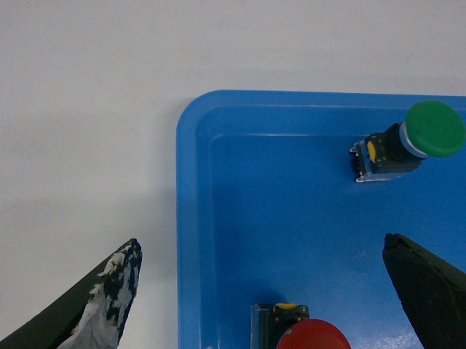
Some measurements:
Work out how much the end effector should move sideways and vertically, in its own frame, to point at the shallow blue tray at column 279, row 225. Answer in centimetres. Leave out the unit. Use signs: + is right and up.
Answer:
[+2.2, -6.9]
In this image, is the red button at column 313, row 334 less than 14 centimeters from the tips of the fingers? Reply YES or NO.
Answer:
YES.
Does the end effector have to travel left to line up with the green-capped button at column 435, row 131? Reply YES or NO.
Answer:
NO.
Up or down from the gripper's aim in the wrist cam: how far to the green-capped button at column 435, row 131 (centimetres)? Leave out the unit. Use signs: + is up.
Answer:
+0.7
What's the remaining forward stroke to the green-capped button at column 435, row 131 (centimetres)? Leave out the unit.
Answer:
9.1
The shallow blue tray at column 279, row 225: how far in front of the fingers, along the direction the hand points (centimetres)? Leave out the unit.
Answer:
9.6
